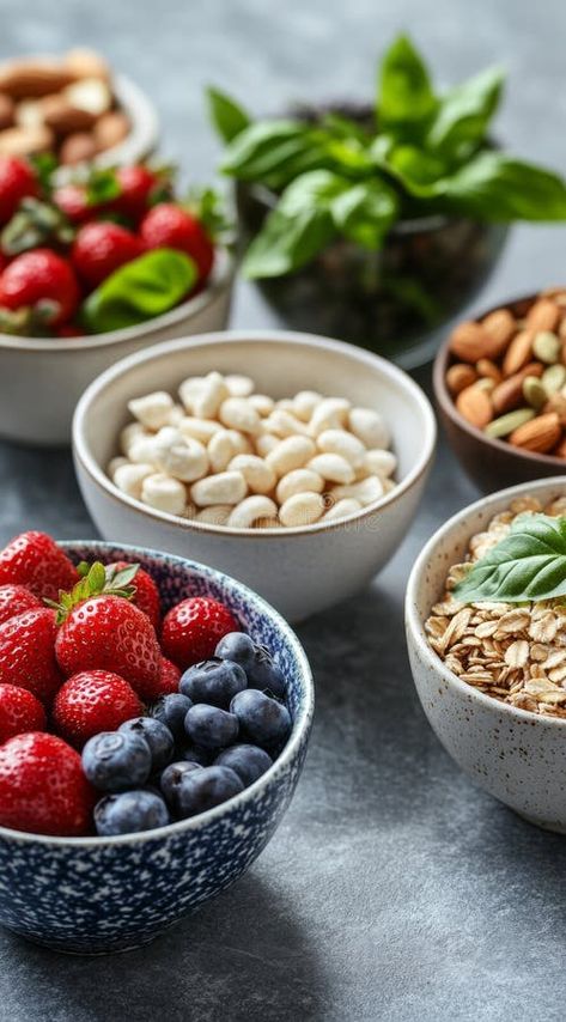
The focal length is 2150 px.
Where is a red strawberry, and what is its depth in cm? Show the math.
Location: (93, 705)
Opposite edges: (54, 721), (133, 689)
Apparent size = √((133 − 54)² + (721 − 689)²) = 85 px
True size ≈ 2.3 cm
Depth = focal length × true size ÷ apparent size = 2150 × 2.3 ÷ 85 = 58.2 cm
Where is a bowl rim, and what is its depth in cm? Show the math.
Location: (259, 340)
Opposite edges: (72, 430), (434, 426)
Apparent size = √((434 − 72)² + (430 − 426)²) = 362 px
True size ≈ 12.0 cm
Depth = focal length × true size ÷ apparent size = 2150 × 12.0 ÷ 362 = 71.3 cm
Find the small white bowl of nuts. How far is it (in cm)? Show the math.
Location: (260, 460)
Opposite edges: (73, 431), (421, 485)
Apparent size = √((421 − 73)² + (485 − 431)²) = 352 px
True size ≈ 11.4 cm
Depth = focal length × true size ÷ apparent size = 2150 × 11.4 ÷ 352 = 69.6 cm
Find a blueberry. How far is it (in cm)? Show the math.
Location: (129, 813)
Opposite edges: (95, 819), (166, 808)
Apparent size = √((166 − 95)² + (819 − 808)²) = 72 px
True size ≈ 1.9 cm
Depth = focal length × true size ÷ apparent size = 2150 × 1.9 ÷ 72 = 56.7 cm
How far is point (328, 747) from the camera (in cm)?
66.0
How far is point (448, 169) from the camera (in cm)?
80.4
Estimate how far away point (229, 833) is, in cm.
55.3
